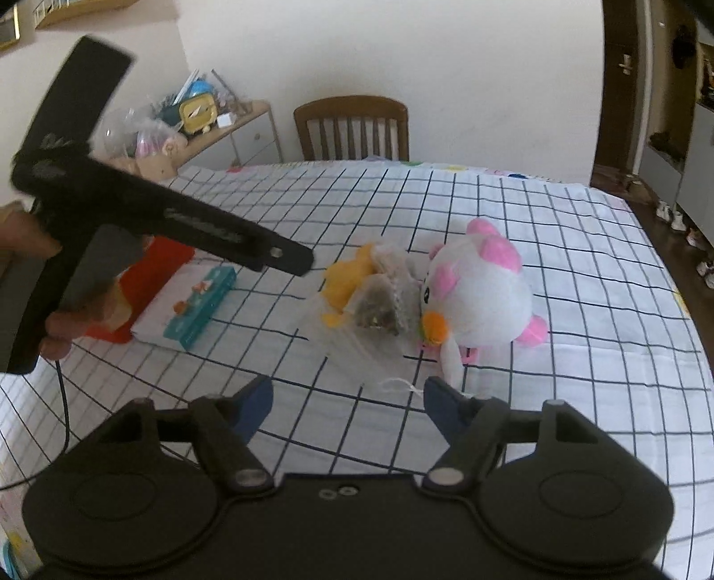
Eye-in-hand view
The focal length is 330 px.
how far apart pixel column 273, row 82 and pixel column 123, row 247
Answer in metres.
Roughly 1.274 metres
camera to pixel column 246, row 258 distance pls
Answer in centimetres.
Roughly 16.3 centimetres
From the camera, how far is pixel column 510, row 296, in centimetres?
Roughly 20.4 centimetres
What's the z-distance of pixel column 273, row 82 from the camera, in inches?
Roughly 42.3 inches
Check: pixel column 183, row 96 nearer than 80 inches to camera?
Yes
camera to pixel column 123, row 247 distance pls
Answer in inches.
Roughly 5.6 inches
